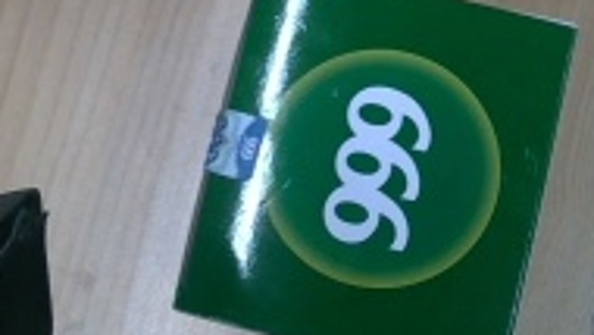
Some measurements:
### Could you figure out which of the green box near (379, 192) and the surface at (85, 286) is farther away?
The surface at (85, 286), by depth.

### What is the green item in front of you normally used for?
It is a package, used for holding and protecting a product inside.

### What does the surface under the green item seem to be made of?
Wood or wood-look laminate

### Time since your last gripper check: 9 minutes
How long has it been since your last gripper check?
9 minutes

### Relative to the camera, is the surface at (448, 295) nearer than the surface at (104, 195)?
yes

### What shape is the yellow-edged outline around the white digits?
It is a circle.

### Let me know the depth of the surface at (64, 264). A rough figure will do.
Roughly 9 inches from the viewpoint.

